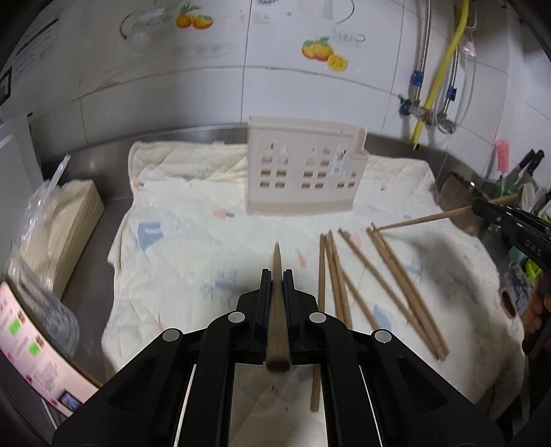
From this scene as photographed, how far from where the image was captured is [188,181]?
1.153 ft

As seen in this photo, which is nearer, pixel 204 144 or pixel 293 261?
pixel 293 261

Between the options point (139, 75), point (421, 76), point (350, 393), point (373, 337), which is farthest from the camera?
point (421, 76)

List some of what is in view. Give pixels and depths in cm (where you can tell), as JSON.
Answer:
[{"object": "brown wooden chopstick", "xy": [276, 309]}, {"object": "quilted cloth", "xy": [179, 220], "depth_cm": 29.7}, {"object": "beige utensil holder", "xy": [303, 172], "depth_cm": 29.8}, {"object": "phone", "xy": [31, 347]}]

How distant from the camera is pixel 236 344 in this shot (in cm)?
6.4

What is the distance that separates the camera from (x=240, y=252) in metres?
0.272

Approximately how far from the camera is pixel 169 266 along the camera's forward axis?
23.7cm

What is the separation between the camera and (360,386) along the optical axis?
0.131 feet

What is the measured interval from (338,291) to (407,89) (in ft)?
1.614

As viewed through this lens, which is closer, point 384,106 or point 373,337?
point 373,337

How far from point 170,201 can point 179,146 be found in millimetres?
94

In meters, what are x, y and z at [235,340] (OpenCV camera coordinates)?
(-0.015, 0.042, 0.066)

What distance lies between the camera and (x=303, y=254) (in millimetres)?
282

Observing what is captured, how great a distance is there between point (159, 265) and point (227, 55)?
0.346 meters

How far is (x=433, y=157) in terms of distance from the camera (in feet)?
1.634

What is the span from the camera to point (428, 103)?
0.381 metres

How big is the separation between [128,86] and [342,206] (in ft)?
1.473

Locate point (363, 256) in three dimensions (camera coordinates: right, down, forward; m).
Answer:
(0.122, 0.048, 0.279)
